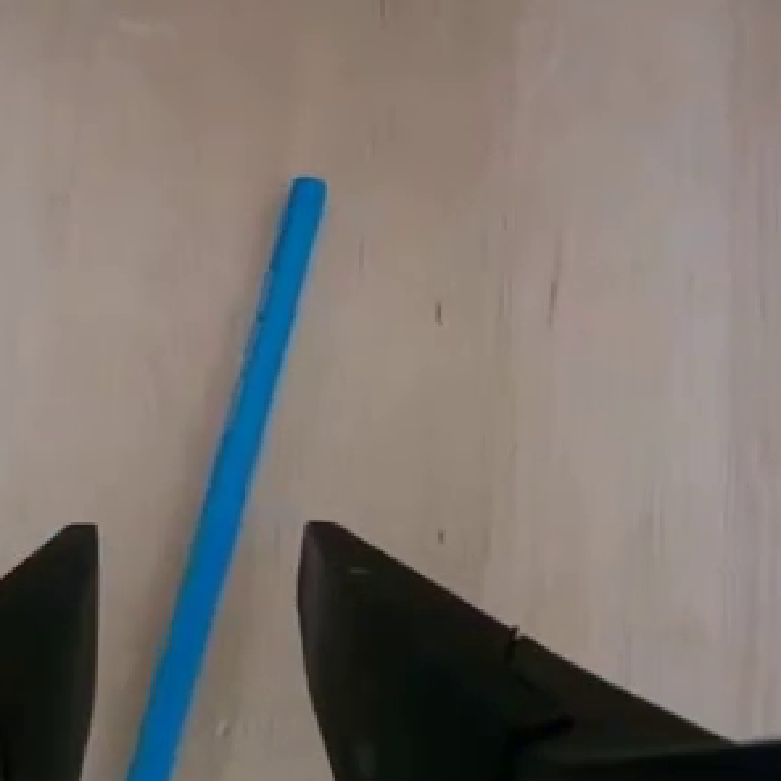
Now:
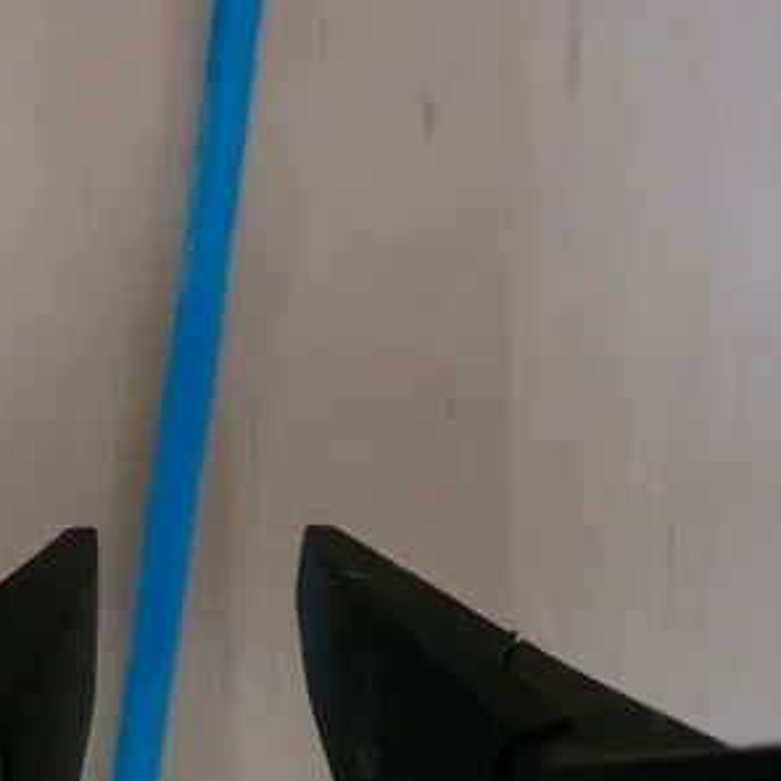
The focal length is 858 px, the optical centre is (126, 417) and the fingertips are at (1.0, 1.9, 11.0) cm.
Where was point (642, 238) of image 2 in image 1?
[602, 429]
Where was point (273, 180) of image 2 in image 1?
[313, 359]
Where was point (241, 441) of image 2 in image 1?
[264, 568]
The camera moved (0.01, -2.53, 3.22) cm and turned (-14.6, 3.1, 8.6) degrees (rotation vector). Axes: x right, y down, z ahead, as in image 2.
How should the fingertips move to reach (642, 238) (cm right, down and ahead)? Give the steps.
In image 1: (602, 429)
Lens distortion: small
With the camera's turn undone = (602, 429) rotated by (14.6, -3.1, -8.6) degrees = (540, 140)
Shift in x = 540 - 642 = -102 px
Pixels from centre = 540 - 126 = 414 px
Depth = (focal length * move right - pixels from centre * move ahead) / shift = (858 * 0.01 - 414 * 3.22) / (-102) = (8.58 - 1333.08) / (-102) = -1324.5 / (-102) = 13.0 cm
Right of the camera = (x - centre x) * depth / focal length = (642 - 126) * 13.0 / 858 = 7.8 cm
Down from the camera = (y - centre y) * depth / focal length = (238 - 417) * 13.0 / 858 = -2.7 cm
Offset = (right, down, depth) - fingertips = (7.8, -2.7, 13.0) - (1.0, 1.9, 11.0) = (6.8, -4.6, 2.0) cm
Would the fingertips close on that exact spot? no
